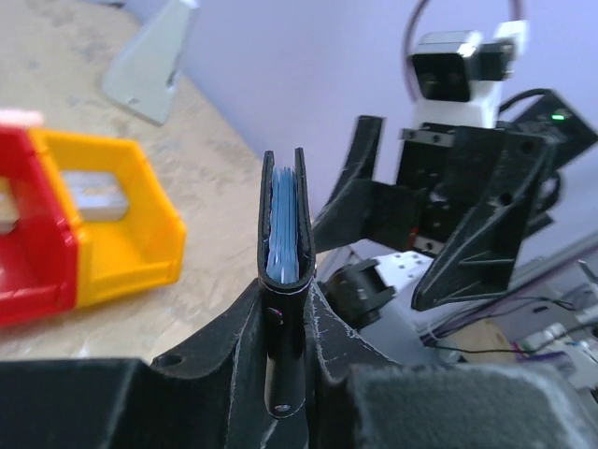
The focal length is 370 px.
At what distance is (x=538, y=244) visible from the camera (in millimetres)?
699

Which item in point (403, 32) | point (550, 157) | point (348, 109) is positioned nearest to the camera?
point (550, 157)

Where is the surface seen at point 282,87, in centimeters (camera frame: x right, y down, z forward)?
(-4.8, -29.7, 77.1)

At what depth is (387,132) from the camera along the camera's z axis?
735 millimetres

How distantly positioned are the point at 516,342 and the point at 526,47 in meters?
0.65

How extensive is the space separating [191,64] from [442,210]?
0.75 metres

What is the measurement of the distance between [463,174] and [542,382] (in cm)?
22.8

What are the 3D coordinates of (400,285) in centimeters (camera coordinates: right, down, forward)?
(13.6, 8.3, 51.8)

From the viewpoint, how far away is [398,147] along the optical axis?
0.74 metres

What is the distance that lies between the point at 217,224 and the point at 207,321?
177mm

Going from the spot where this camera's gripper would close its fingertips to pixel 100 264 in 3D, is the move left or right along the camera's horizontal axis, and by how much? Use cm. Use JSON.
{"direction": "left", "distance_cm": 22.2}

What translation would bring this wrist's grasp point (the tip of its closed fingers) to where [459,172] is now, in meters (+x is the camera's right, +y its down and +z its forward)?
(0.111, -0.061, 0.094)

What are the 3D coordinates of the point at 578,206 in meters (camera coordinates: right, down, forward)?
(0.497, -0.039, 0.653)

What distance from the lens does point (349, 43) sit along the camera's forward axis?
697 mm

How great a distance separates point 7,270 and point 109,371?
40.3 cm

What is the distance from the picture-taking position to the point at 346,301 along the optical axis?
503mm

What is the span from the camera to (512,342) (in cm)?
87.2

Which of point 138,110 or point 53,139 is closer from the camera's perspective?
point 53,139

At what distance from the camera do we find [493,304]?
0.78 metres

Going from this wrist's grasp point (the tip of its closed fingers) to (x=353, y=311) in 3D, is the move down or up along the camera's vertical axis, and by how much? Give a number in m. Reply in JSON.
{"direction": "down", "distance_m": 0.089}

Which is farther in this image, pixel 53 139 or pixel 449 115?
pixel 53 139

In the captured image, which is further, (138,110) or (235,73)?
(235,73)

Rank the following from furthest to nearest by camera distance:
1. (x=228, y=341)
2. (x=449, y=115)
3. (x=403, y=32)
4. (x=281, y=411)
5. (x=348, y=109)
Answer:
(x=348, y=109) > (x=403, y=32) > (x=449, y=115) > (x=281, y=411) > (x=228, y=341)

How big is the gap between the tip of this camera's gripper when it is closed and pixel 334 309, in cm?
38.5

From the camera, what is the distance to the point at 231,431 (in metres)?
0.06

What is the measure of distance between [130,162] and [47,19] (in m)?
0.37

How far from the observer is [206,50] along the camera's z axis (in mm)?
794
